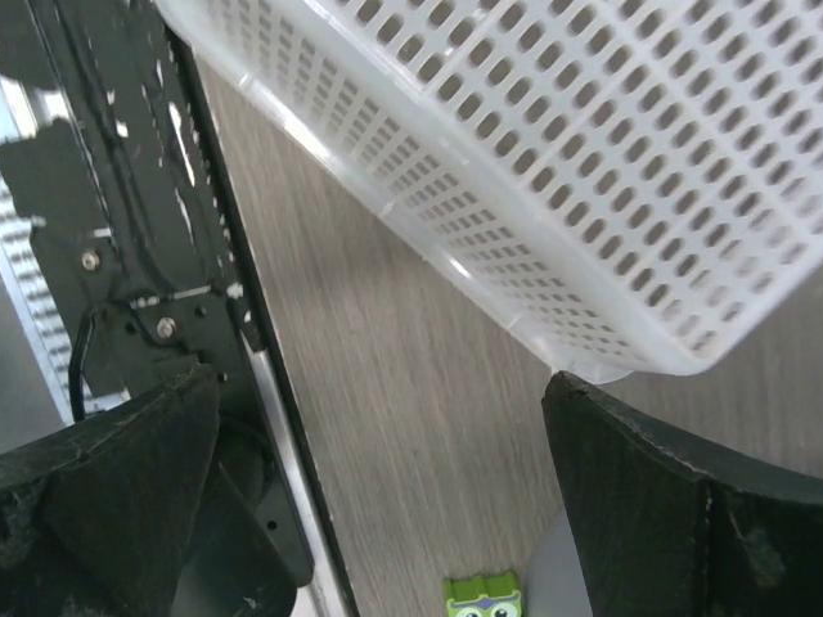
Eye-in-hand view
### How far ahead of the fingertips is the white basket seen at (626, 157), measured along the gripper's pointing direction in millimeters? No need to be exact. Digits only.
90

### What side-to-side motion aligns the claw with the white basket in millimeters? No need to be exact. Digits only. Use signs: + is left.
-89

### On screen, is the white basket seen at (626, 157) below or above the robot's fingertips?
above

